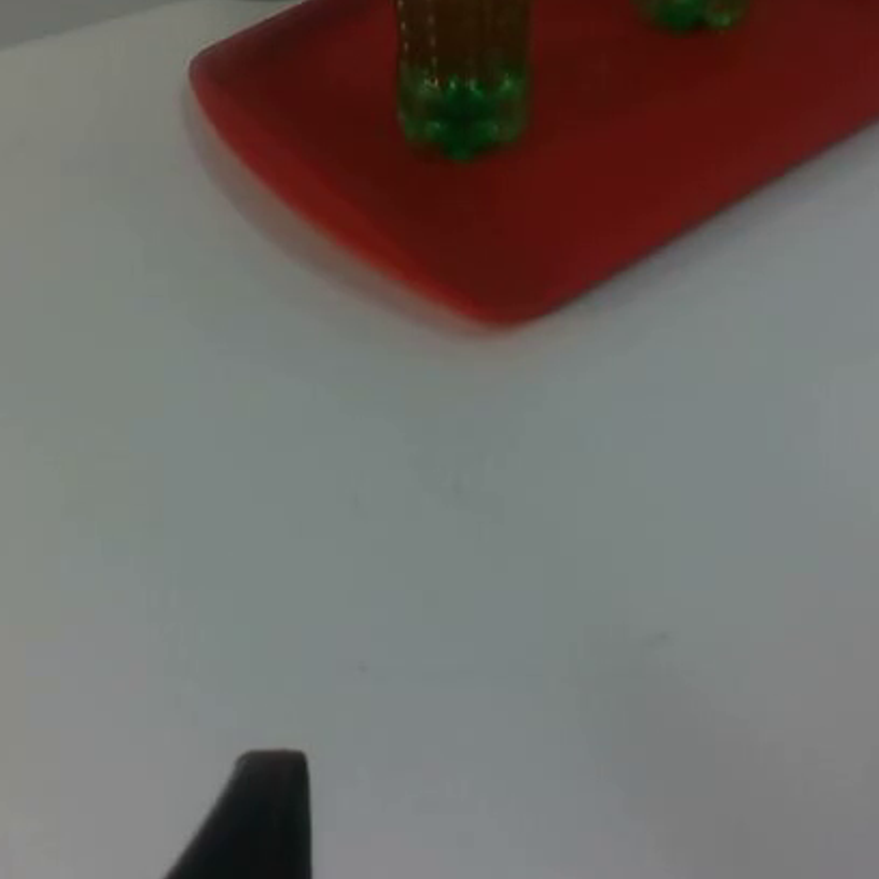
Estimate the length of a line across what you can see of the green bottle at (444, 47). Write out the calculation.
Physical span ≈ 5.8 cm
Endpoints: (399, 47), (526, 47)
Span in pixels = 526 - 399 = 127 px
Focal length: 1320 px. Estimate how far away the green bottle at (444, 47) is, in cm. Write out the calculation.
Distance from the camera = focal length × physical span / span in pixels = 1320 × 5.8 / 127 = 60.3 cm
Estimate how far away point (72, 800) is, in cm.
43.3
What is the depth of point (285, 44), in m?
0.701
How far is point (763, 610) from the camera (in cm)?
46.1
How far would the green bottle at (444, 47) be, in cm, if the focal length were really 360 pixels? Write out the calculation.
Distance from the camera = focal length × physical span / span in pixels = 360 × 5.8 / 127 = 16.4 cm
